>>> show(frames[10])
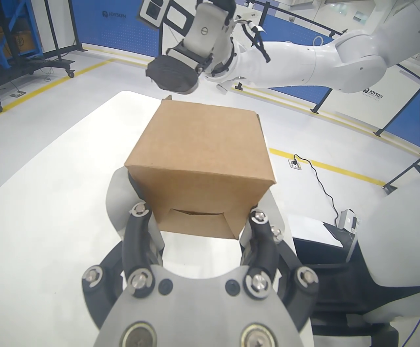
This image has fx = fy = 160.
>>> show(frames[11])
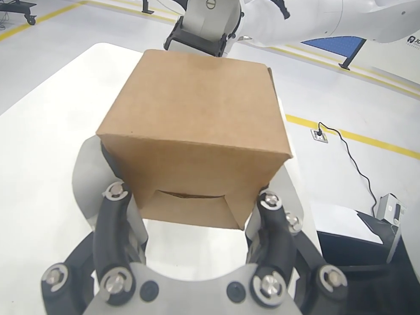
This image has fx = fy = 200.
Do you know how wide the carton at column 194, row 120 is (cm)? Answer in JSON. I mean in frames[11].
{"result_cm": 8.1}
